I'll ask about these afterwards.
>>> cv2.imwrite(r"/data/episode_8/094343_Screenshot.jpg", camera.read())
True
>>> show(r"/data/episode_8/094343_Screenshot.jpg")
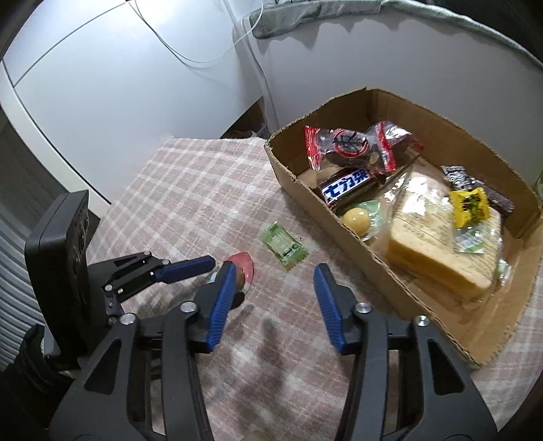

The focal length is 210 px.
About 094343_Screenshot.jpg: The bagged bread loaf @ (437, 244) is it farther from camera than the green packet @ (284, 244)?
No
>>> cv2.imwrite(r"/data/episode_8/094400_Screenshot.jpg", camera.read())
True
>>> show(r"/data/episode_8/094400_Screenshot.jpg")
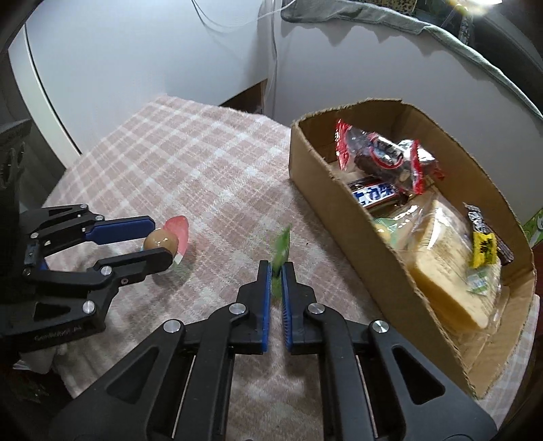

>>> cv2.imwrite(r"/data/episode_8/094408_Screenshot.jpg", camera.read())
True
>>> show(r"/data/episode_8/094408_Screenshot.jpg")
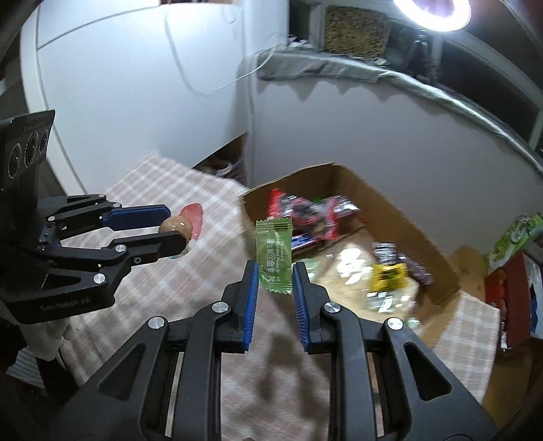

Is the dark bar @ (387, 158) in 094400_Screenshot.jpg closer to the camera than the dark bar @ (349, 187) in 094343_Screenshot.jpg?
Yes
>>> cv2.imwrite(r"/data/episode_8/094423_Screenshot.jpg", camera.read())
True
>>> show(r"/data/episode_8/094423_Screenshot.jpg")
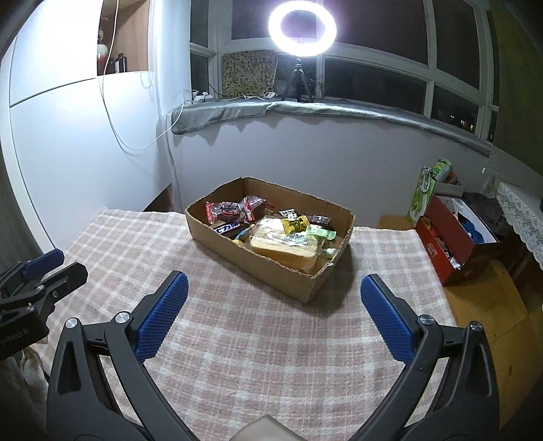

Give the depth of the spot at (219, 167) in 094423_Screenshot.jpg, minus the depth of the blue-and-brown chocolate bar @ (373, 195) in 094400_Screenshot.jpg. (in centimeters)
66.5 cm
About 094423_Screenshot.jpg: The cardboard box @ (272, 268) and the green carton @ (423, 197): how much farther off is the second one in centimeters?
About 45.7 cm
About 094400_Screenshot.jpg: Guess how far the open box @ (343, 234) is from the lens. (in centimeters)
About 14.2 cm
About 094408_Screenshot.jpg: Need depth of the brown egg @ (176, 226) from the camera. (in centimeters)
About 14.0 cm
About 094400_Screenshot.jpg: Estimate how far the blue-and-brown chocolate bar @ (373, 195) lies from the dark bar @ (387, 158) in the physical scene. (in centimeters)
About 3.3 cm
